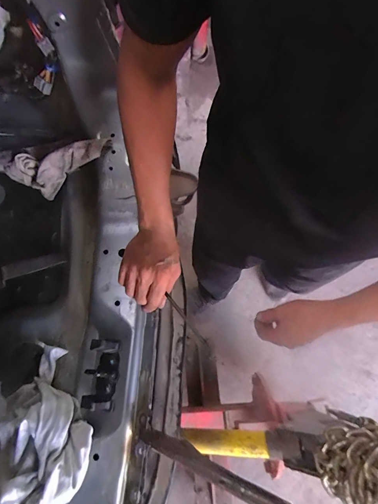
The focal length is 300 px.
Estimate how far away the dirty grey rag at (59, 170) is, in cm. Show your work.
Opposite edges: (44, 198), (107, 138)
Physical span ≈ 17.8 cm
Span in pixels = √((107 − 44)² + (198 − 138)²) = 87 px
Distance = focal length × physical span ÷ span in pixels = 300 × 17.8 ÷ 87 = 61.4 cm
